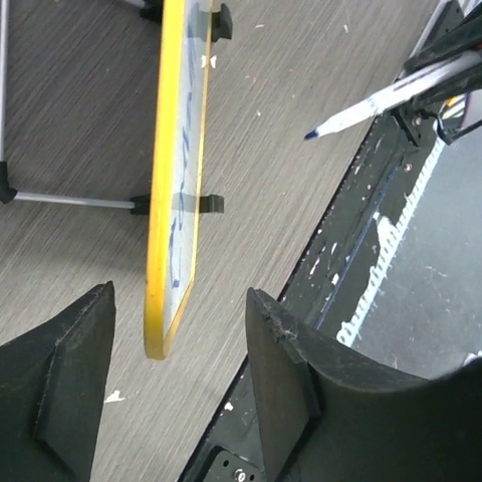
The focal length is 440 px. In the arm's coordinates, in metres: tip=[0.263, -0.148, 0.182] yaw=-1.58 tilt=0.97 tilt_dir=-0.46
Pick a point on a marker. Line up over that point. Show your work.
Marker: pixel (429, 75)
Spot straight below the gripper: (46, 262)
Error right in the picture ≈ 0.121 m
Error up in the picture ≈ 0.093 m
Picture right, in the arm's axes = (cos(yaw), sin(yaw)) = (cos(-1.58), sin(-1.58)) = (-0.009, -1.000)
Picture up, in the arm's axes = (-sin(yaw), cos(yaw)) = (1.000, -0.009)
Move = error right × picture right + error up × picture up = 0.121 × (-0.009, -1.000) + 0.093 × (1.000, -0.009) = (0.092, -0.122) m
New position = tip + move = (0.263, -0.148) + (0.092, -0.122) = (0.355, -0.270) m
Distance to move = √(0.092² + (-0.122)²) = 0.153 m
Already lined up (within 0.02 m)? 0.153 ≥ 0.02, so no
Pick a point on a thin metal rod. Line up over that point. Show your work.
Thin metal rod: pixel (3, 74)
Spot straight below the gripper: (46, 262)
Error right in the picture ≈ -0.029 m
Error up in the picture ≈ 0.118 m
Picture right, in the arm's axes = (cos(yaw), sin(yaw)) = (cos(-1.58), sin(-1.58)) = (-0.009, -1.000)
Picture up, in the arm's axes = (-sin(yaw), cos(yaw)) = (1.000, -0.009)
Move = error right × picture right + error up × picture up = -0.029 × (-0.009, -1.000) + 0.118 × (1.000, -0.009) = (0.118, 0.028) m
New position = tip + move = (0.263, -0.148) + (0.118, 0.028) = (0.381, -0.120) m
Distance to move = √(0.118² + 0.028²) = 0.121 m
Already lined up (within 0.02 m)? 0.121 ≥ 0.02, so no
